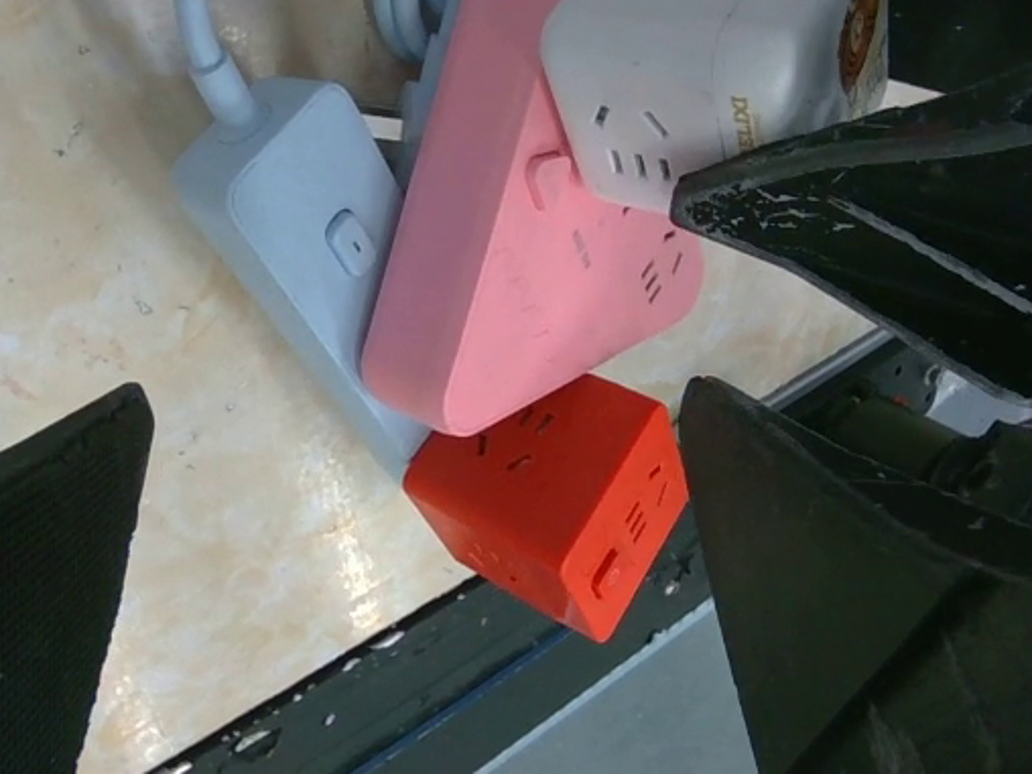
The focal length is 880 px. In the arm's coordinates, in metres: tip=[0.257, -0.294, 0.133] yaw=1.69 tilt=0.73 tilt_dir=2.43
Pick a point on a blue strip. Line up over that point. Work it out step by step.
Blue strip: pixel (297, 206)
Going straight down, the gripper lands at: (230, 253)
Error right in the image ≈ 0.016 m
Error up in the image ≈ 0.010 m
Image right, in the arm's axes = (cos(yaw), sin(yaw)) = (cos(1.69), sin(1.69)) = (-0.119, 0.993)
Image up, in the arm's axes = (-sin(yaw), cos(yaw)) = (-0.993, -0.119)
Move = error right × image right + error up × image up = 0.016 × (-0.119, 0.993) + 0.010 × (-0.993, -0.119) = (-0.012, 0.015) m
Target = tip + move = (0.257, -0.294) + (-0.012, 0.015) = (0.245, -0.279) m
Distance to move = √((-0.012)² + 0.015²) = 0.019 m
Lined up before the move (within 0.02 m)? 0.019 < 0.02, so yes
